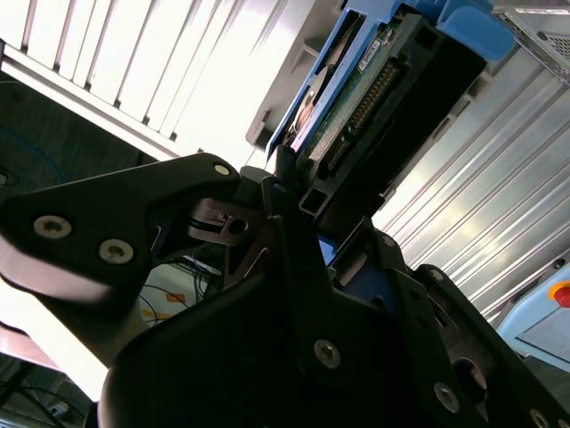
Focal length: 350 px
Give me the depth of the disk at (375, 89). (Unit: inches)
Answer:
4.4
What's the distance to point (436, 414) from the camera position? (Unit: inches)
Answer:
2.6
In the actual world, the disk at (375, 89) is how far from point (173, 318)? (Unit: inches)
Answer:
3.5
How much distance separates the camera from point (81, 226)? (Unit: inches)
Answer:
2.8
Find the distance between point (81, 226) and point (436, 414). (Unit: inches)
Answer:
3.1
Estimate how far from the lens point (417, 278) is. (Unit: inches)
Answer:
4.8
